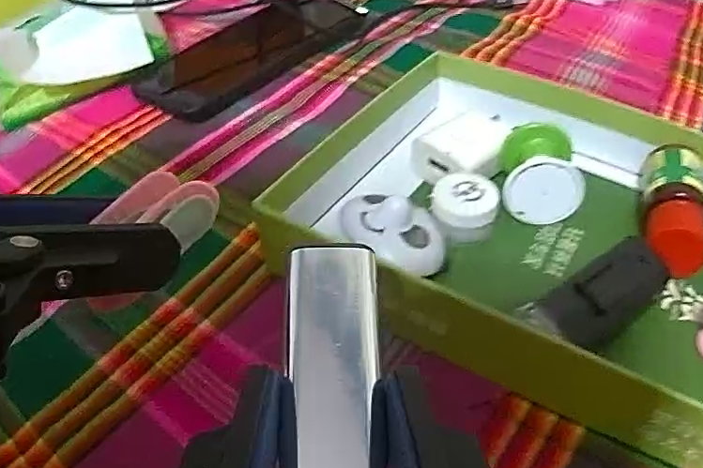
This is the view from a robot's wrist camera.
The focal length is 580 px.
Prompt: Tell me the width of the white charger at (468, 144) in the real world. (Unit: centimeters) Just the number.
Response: 4

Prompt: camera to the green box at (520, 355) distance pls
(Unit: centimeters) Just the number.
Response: 17

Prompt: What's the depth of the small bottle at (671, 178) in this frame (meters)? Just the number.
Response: 0.21

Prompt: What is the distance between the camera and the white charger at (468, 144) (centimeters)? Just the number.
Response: 25

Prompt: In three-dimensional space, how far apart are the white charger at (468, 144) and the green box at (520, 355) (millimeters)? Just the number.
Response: 112

